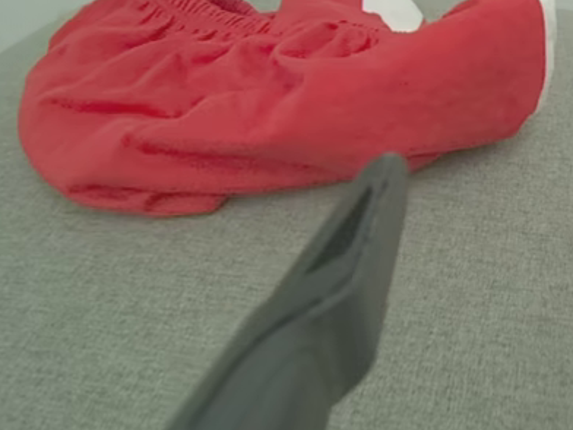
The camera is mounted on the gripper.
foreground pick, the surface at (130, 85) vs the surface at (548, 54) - The surface at (548, 54)
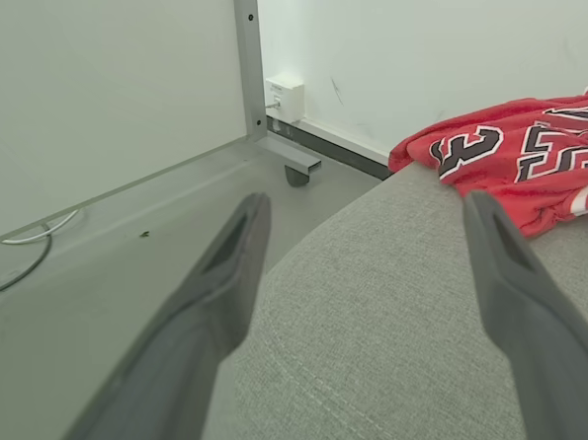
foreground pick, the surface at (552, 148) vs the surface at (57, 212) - The surface at (552, 148)
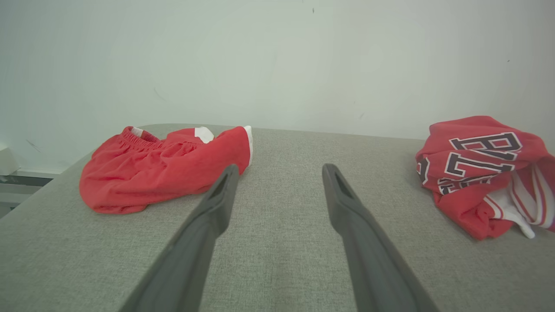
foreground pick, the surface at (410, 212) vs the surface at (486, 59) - The surface at (410, 212)
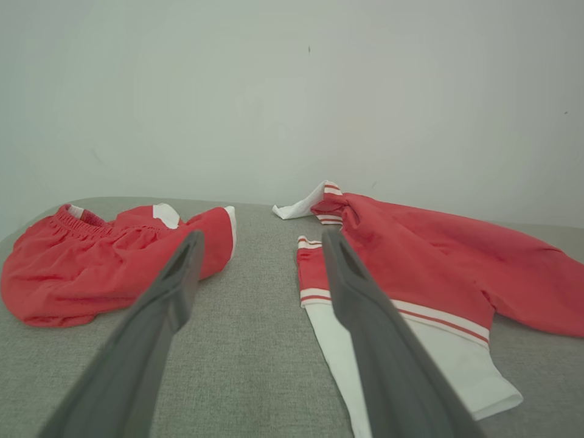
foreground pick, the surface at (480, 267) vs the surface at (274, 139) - The surface at (480, 267)
